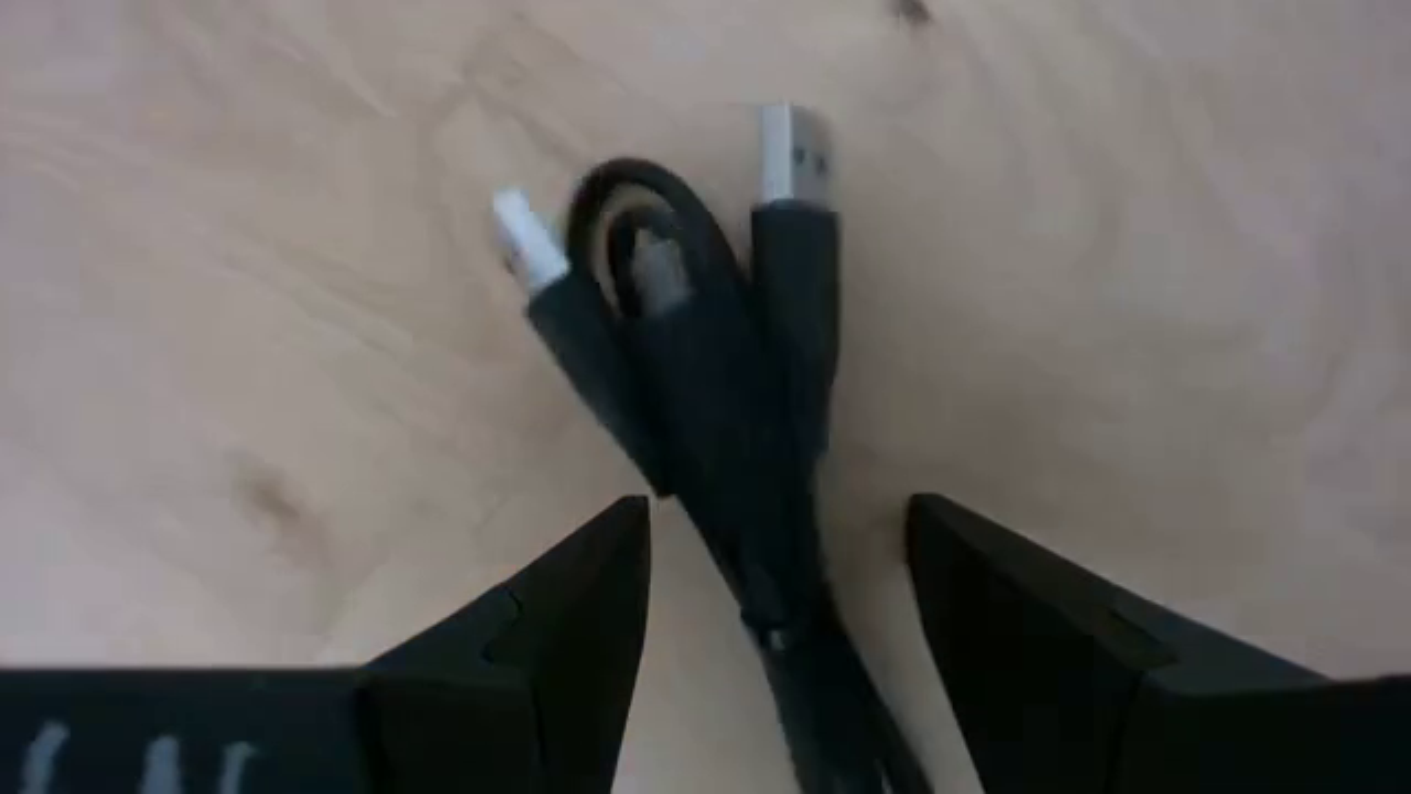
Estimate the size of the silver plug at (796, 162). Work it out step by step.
Physical span ≈ 1.3 cm
Endpoints: (796, 106), (796, 199)
Span in the image = 199 - 106 = 93 px
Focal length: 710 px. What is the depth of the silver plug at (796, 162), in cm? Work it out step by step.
Depth = focal length · physical span / span in the image = 710 · 1.3 / 93 = 9.9 cm
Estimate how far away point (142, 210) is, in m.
0.116
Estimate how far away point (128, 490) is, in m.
0.128
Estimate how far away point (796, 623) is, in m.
0.104
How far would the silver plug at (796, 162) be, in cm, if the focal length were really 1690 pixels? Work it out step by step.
Depth = focal length · physical span / span in the image = 1690 · 1.3 / 93 = 23.6 cm
